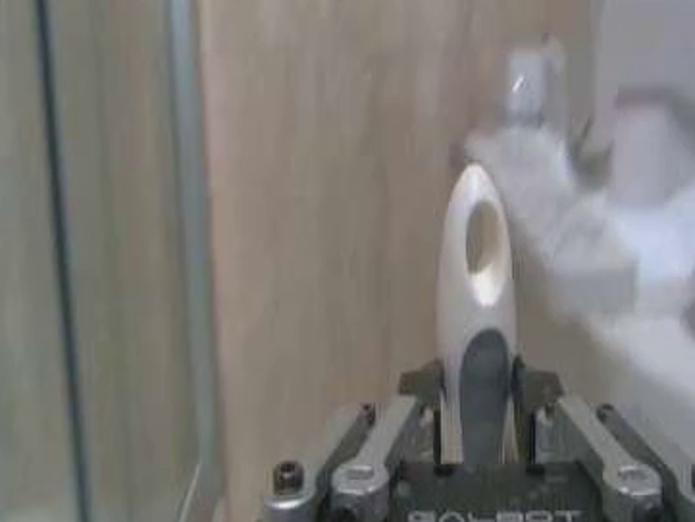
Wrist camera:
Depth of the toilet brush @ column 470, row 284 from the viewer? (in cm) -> Roughly 19.3 centimeters.
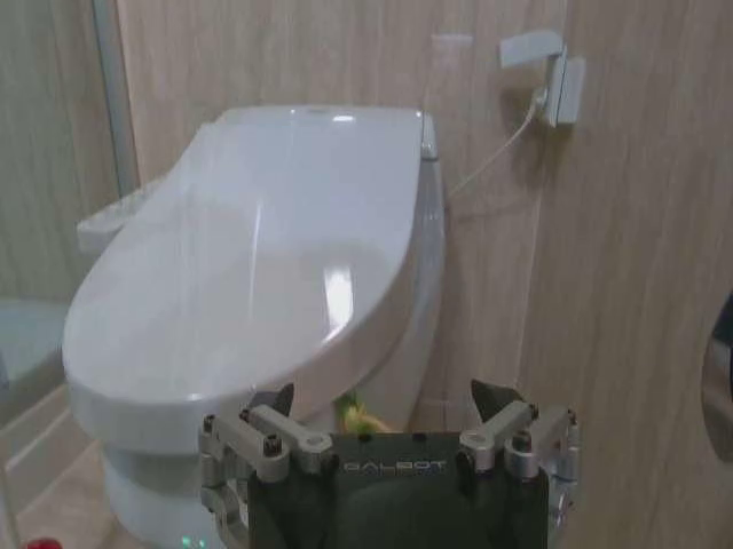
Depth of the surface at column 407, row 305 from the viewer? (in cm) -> Roughly 40.2 centimeters.
